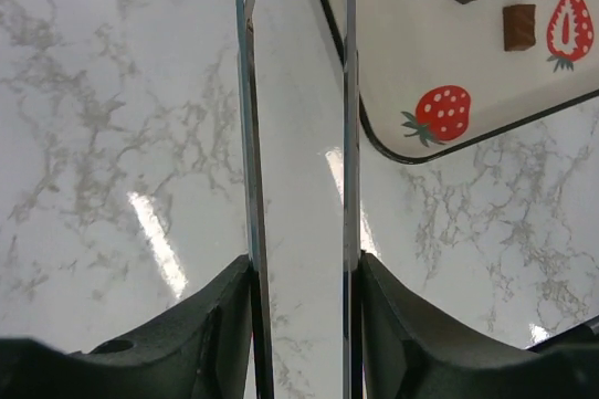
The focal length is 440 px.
Depth to the chocolate at 519,16, please.
Approx. 0.35 m.
From the tips of the fingers, how far forward along the approach axis is the strawberry-print tray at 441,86?
Approx. 0.23 m.
How much lateral travel brings the tool tip in line with the strawberry-print tray?
0.11 m to the right.
Does the chocolate at 519,16 appear on the right-hand side relative to the gripper?
Yep.
